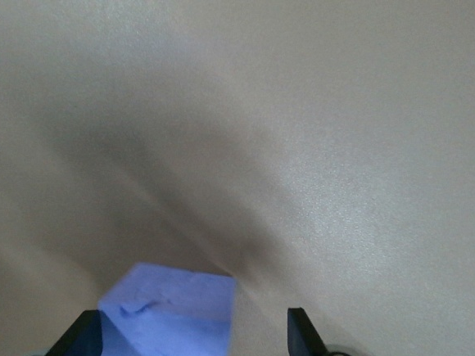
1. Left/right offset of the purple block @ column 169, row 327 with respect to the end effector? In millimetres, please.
Left by 9 millimeters.
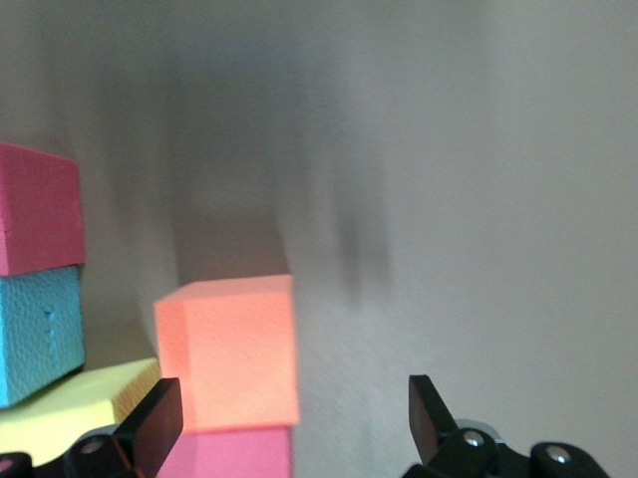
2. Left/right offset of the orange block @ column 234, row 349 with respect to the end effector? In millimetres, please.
Left by 26 millimeters.
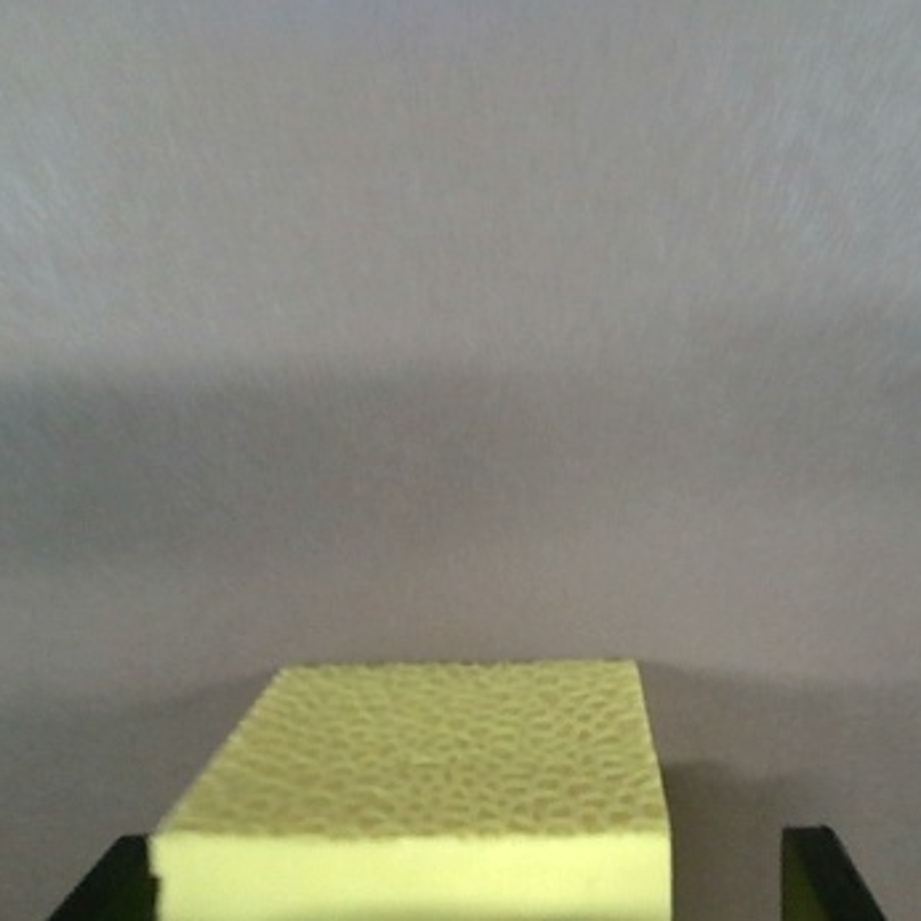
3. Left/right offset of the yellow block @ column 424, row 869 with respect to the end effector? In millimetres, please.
Left by 3 millimeters.
